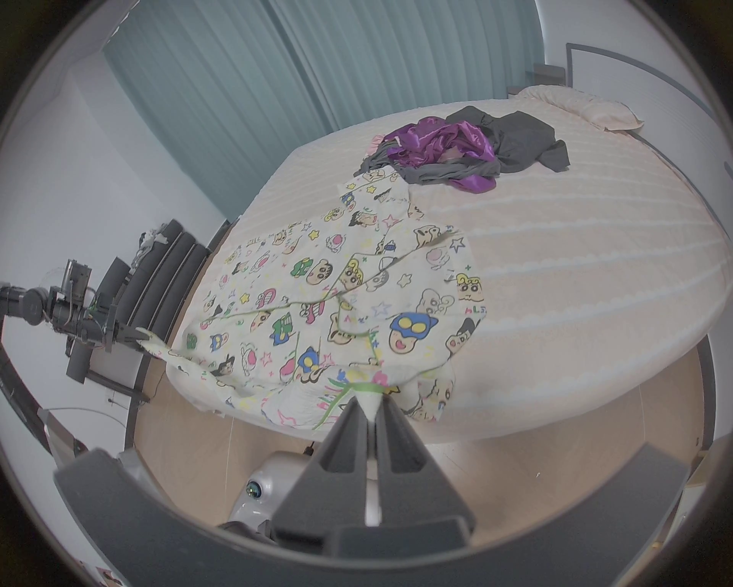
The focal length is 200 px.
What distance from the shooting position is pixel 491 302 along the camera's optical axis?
0.216m

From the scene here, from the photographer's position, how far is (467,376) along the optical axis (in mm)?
185

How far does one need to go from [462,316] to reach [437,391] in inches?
3.45

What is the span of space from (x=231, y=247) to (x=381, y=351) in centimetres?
63.0

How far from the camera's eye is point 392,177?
396mm

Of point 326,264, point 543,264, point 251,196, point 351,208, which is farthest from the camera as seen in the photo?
point 251,196

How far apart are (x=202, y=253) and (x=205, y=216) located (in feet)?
1.616

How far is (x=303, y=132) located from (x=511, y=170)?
5.461 ft

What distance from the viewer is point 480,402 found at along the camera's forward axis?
0.171m

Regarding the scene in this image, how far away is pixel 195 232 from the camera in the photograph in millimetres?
1661

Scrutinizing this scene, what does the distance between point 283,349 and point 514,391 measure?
29.3 cm

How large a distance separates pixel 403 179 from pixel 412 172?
0.037 metres

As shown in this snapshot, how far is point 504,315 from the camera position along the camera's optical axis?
202 mm

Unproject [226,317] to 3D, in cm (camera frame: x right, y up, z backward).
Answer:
(-28.9, -4.8, -35.6)

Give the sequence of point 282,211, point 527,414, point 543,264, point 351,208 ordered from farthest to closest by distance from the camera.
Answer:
point 282,211 > point 351,208 > point 543,264 > point 527,414

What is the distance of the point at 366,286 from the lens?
0.284 meters

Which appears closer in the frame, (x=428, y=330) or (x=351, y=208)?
(x=428, y=330)

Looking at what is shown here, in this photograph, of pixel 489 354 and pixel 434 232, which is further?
pixel 434 232

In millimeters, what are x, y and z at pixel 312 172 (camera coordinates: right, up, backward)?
(-211, 476, -689)

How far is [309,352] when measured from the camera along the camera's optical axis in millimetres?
250

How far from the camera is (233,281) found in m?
0.437

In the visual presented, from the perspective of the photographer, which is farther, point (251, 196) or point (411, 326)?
point (251, 196)

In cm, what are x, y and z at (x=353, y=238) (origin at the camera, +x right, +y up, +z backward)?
(-2.2, 9.9, -34.9)
